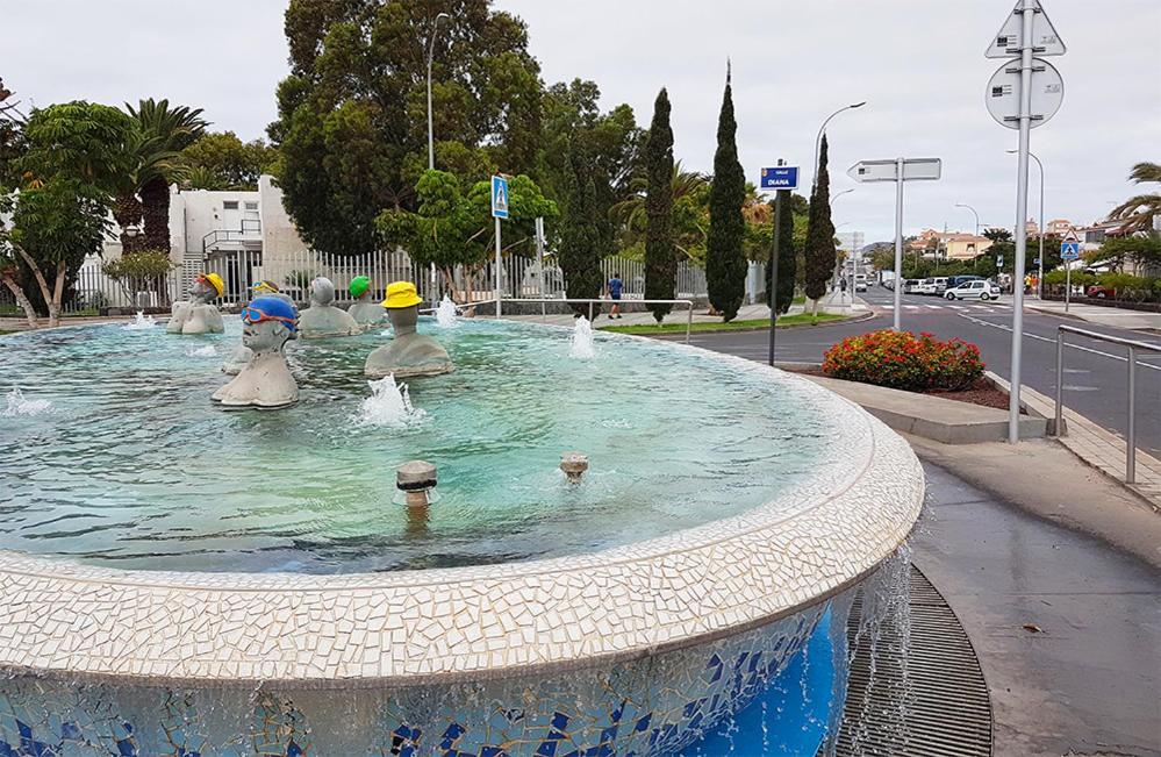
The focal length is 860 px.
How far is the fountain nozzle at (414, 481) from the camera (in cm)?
291.4
